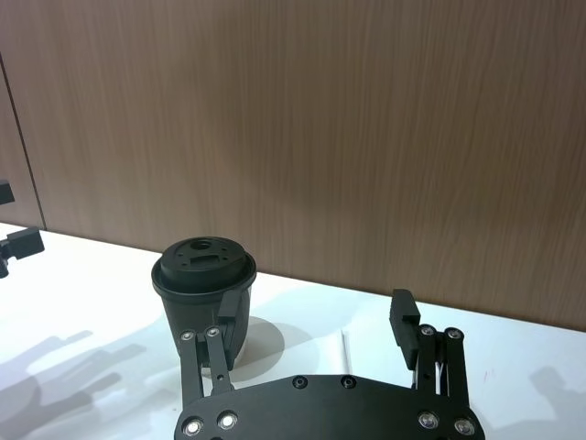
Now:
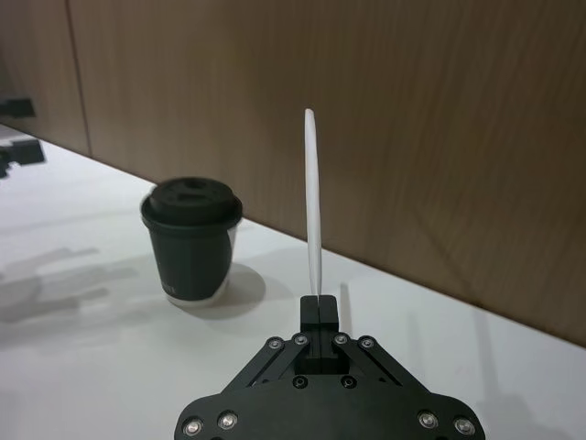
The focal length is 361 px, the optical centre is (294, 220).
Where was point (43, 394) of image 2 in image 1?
out of view
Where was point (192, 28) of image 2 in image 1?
[157, 88]
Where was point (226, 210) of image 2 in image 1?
[242, 267]
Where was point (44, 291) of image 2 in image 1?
[44, 392]
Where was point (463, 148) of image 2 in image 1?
[442, 172]
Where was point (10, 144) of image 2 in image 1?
[6, 237]
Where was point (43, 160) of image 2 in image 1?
[42, 249]
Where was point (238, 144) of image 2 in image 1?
[218, 195]
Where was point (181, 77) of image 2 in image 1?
[148, 136]
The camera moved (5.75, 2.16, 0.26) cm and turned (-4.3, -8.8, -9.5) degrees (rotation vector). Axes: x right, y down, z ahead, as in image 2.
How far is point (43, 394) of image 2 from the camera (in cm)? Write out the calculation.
Same point in image 1: out of view, so can't triangulate
Estimated depth ≈ 25.4 cm
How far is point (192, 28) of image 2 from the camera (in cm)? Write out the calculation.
Same point in image 1: (157, 88)
Lens distortion: small
Corrected for the turn = (157, 88) rotated by (4.3, 8.8, 9.5) degrees = (239, 46)
Parallax in x = 239 - 192 = 47 px
Pixels from centre = 239 - 294 = -55 px
Depth = (focal length · move right - pixels from centre · move ahead) / parallax = (361 · 5.75 - (-55) · 0.26) / 47 = (2075.75 - (-14.3)) / 47 = 2090.05 / 47 = 44.5 cm
